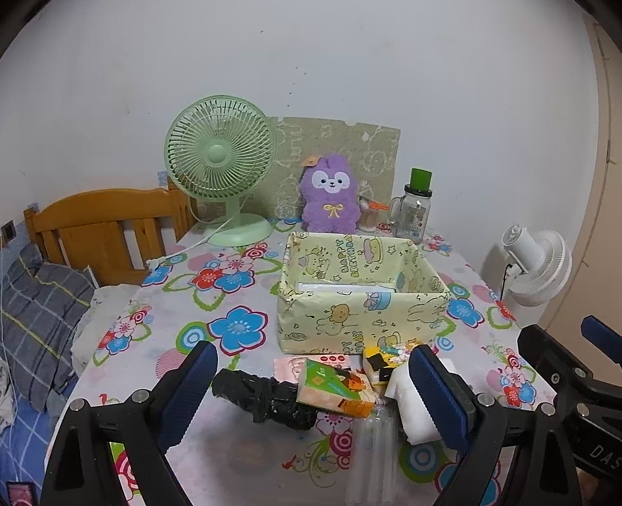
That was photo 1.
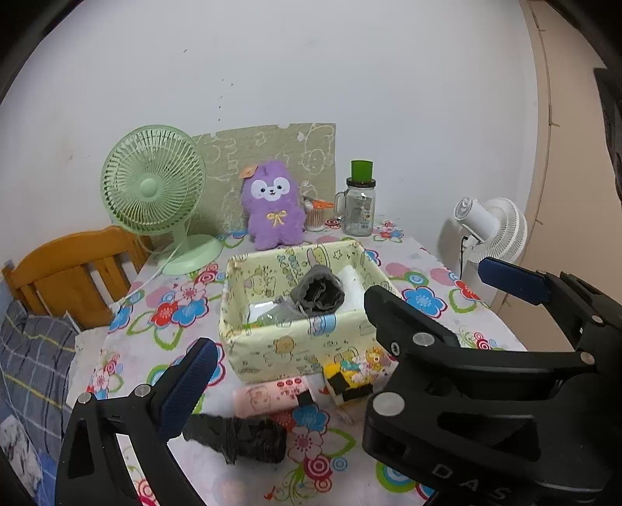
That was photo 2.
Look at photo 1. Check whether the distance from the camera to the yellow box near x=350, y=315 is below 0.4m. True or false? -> true
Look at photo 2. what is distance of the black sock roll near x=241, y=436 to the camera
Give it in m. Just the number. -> 0.185
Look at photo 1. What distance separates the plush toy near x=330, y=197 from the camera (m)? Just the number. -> 0.577
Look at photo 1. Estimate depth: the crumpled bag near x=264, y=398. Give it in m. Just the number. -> 0.210
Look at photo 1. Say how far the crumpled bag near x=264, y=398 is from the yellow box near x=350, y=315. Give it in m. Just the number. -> 0.121
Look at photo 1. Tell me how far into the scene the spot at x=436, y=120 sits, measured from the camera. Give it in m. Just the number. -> 0.591
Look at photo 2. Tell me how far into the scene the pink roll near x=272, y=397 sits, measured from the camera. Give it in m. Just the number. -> 0.242
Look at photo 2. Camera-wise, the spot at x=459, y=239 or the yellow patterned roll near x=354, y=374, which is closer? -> yellow patterned roll near x=354, y=374
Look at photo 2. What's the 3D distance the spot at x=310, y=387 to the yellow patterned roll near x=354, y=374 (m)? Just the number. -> 0.058
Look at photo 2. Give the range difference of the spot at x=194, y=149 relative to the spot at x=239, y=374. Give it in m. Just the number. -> 0.104
